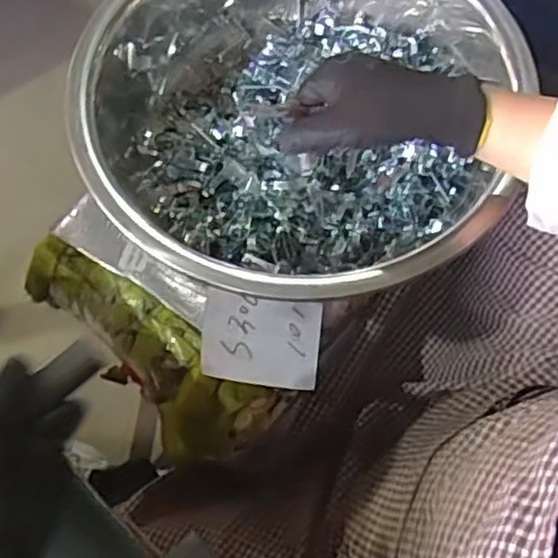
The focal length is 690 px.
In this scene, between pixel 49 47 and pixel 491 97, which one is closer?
pixel 491 97

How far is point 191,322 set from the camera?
0.596 metres

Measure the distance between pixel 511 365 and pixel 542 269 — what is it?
0.280 ft

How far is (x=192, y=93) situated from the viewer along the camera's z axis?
69.4cm

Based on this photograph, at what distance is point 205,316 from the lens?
0.599m

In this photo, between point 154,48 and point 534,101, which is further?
point 154,48

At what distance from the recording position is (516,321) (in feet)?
1.917

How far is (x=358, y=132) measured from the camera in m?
0.478

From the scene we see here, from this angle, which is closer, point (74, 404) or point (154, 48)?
point (74, 404)

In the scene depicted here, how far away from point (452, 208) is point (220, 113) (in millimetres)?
238

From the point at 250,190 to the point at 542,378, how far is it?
28.5cm

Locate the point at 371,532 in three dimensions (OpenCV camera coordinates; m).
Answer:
(0.068, 0.187, 0.509)

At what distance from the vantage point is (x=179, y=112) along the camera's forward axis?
684mm

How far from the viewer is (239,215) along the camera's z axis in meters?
0.595

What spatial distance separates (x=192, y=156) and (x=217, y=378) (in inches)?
8.17

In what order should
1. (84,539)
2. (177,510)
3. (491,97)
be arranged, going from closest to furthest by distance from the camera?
1. (84,539)
2. (491,97)
3. (177,510)

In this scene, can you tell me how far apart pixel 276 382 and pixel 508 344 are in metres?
0.201

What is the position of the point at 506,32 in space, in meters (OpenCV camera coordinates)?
(0.199, -0.216, 0.587)

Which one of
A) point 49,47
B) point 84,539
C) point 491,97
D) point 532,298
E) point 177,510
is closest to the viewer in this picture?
point 84,539

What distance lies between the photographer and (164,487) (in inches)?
25.72

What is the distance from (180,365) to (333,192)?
20.1cm

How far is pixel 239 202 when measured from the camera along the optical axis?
0.596 meters

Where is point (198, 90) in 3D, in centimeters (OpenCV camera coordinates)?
(-8.2, -19.2, 69.8)
